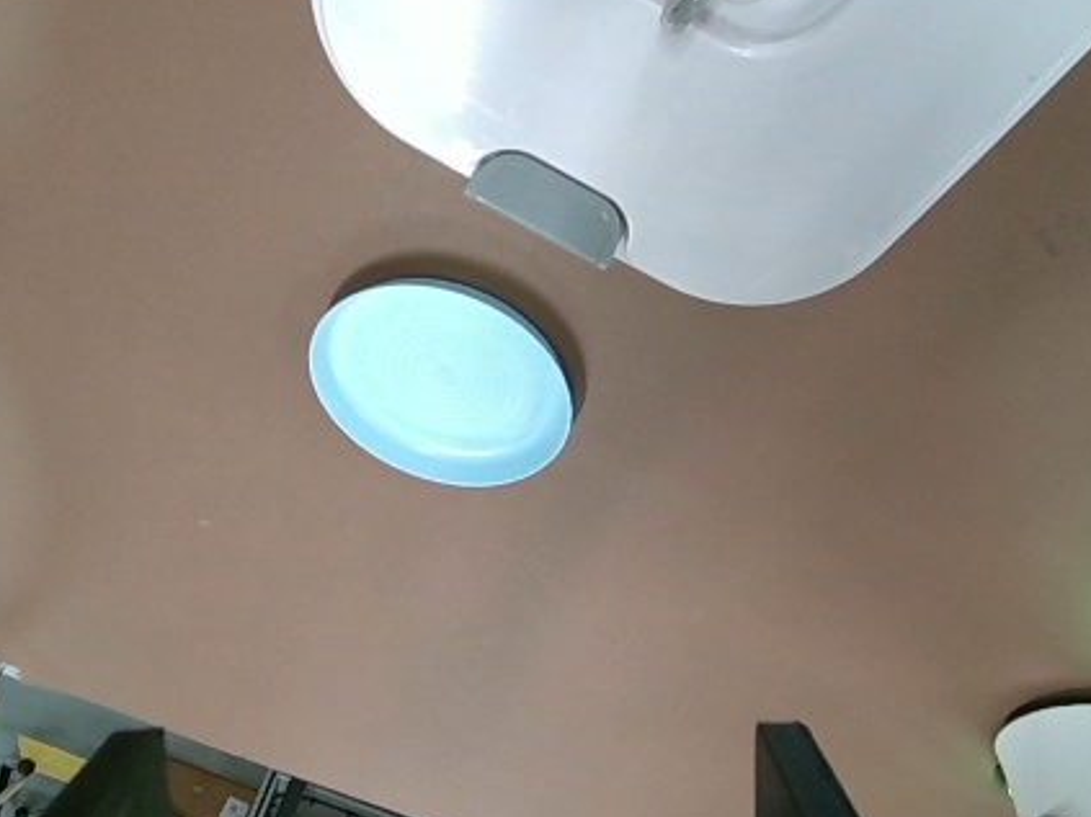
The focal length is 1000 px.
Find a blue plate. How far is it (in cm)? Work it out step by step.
Position in the image: (434, 374)
Opposite edges: (323, 322), (563, 442)
Span in the image = sqrt((563 - 323)^2 + (442 - 322)^2) = 268 px
Actual span ≈ 16.7 cm
Distance = focal length * actual span / span in the image = 1000 * 16.7 / 268 = 62.3 cm
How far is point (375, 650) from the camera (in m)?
0.872
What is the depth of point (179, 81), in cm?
48.9
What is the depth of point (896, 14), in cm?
32.5
